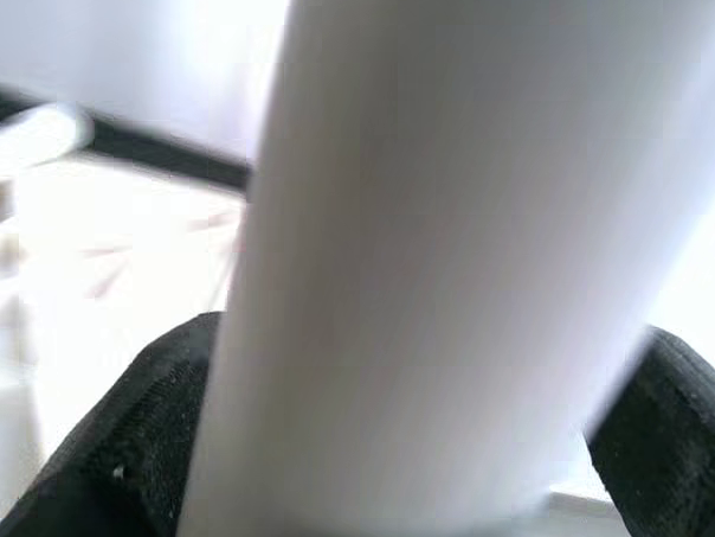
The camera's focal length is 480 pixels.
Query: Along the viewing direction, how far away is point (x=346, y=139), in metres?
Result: ~0.052 m
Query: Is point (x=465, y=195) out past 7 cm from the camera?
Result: No
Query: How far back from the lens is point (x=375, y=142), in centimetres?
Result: ~5.2 cm
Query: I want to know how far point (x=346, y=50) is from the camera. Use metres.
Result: ~0.051 m
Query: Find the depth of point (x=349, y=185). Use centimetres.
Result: ~5.3 cm
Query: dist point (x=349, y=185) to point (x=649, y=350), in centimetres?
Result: ~5.1 cm
